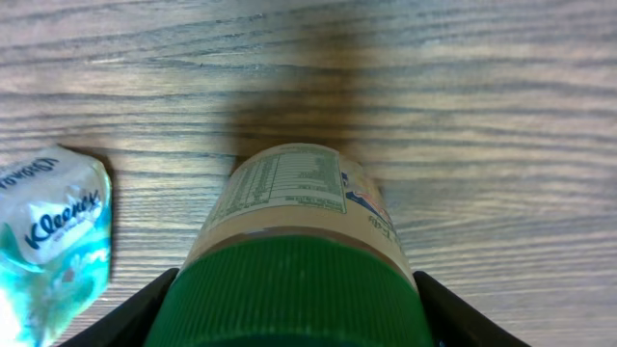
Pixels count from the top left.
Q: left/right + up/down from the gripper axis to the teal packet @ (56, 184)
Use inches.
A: It's 3.3 inches to the left and 0.9 inches up.
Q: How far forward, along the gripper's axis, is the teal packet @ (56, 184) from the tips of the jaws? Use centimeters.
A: Looks like 2.1 centimeters.
